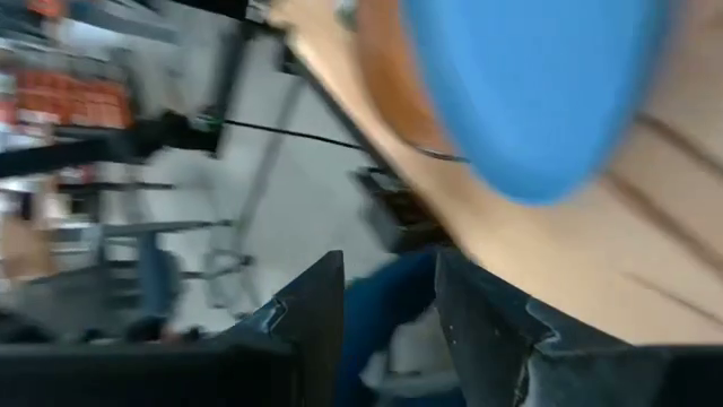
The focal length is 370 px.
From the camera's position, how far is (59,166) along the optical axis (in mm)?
586

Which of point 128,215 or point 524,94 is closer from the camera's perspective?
point 524,94

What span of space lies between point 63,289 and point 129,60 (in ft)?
9.429

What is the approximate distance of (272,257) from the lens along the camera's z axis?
213.6 cm

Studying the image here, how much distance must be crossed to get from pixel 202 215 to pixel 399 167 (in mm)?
3037

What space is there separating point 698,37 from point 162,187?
412.0cm

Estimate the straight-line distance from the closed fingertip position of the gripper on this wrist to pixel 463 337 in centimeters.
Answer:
3.1

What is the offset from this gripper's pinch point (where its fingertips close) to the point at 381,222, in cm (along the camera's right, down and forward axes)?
(0.5, -0.3, 16.2)

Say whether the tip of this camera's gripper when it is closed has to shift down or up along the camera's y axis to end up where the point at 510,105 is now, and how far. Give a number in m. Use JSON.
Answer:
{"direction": "up", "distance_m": 0.073}

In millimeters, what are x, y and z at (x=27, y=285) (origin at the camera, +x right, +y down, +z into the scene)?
(-1768, 448, 1933)

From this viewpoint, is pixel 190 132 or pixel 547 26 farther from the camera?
pixel 190 132

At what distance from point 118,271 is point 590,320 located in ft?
8.607

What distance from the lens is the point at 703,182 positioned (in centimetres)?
17.5

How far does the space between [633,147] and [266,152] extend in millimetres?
2095

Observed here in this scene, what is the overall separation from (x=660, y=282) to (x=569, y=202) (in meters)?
0.060

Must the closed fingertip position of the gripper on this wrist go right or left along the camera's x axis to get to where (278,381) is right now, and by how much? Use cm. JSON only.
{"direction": "left", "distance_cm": 2.1}

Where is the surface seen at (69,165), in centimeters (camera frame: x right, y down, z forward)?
(-47.2, -5.8, 58.9)

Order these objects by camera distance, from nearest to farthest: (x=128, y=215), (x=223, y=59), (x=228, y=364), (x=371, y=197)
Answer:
1. (x=228, y=364)
2. (x=371, y=197)
3. (x=223, y=59)
4. (x=128, y=215)

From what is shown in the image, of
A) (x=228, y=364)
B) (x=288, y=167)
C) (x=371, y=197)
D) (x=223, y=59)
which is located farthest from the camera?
(x=288, y=167)

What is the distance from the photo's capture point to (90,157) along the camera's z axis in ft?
1.956

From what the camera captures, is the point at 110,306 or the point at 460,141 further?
the point at 110,306

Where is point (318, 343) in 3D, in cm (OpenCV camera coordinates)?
(-0.8, 2.6, 6.7)

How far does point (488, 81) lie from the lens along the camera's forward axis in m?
0.219

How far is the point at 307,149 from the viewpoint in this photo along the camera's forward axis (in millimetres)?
1801

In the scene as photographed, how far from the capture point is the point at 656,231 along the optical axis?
18.9cm

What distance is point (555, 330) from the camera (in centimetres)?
6.0

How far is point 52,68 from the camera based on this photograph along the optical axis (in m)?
3.214
